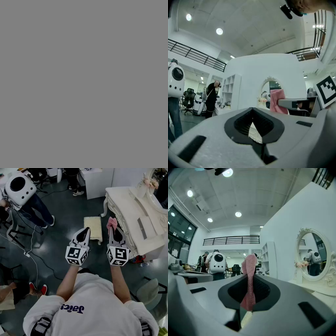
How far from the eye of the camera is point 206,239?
13.919 feet

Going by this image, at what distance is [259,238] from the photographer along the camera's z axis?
14.508ft

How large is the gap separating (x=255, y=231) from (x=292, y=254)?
4561 millimetres

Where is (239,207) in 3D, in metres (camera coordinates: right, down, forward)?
(-1.160, -4.017, 3.413)

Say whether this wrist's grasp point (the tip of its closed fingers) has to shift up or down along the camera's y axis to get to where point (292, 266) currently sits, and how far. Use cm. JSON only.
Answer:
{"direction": "down", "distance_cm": 23.9}

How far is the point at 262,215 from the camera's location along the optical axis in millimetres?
4298

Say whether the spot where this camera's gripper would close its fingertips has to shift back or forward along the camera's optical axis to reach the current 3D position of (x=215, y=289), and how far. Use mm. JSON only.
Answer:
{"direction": "back", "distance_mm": 64}

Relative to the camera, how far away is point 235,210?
3690mm

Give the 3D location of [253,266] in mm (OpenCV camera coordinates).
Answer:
(3, 30, 98)

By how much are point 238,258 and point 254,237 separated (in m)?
3.109

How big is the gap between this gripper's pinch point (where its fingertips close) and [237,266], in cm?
286.7

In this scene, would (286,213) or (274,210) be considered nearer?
(286,213)

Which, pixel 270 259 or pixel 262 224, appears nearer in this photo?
pixel 270 259

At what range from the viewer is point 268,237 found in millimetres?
2129

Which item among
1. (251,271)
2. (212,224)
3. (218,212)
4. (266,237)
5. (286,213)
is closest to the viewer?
(251,271)

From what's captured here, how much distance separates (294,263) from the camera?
0.720 m

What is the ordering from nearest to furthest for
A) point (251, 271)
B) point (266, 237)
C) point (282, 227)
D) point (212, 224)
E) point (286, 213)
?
point (251, 271) < point (286, 213) < point (282, 227) < point (266, 237) < point (212, 224)

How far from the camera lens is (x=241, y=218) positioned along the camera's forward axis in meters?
4.504

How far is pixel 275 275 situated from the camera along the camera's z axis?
1.321m

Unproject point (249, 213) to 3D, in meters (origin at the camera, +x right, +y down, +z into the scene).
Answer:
(-0.236, -3.774, 4.129)

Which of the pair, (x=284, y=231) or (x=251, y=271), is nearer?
(x=251, y=271)

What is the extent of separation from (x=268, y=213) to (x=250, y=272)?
571.3 centimetres

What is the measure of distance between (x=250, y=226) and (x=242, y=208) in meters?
1.960

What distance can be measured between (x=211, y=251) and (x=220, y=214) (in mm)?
3947

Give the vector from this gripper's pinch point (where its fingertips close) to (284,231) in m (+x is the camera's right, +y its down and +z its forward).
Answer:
(0.766, -0.523, 0.877)

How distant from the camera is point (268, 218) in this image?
4526 millimetres

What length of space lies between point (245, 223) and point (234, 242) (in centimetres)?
227.0
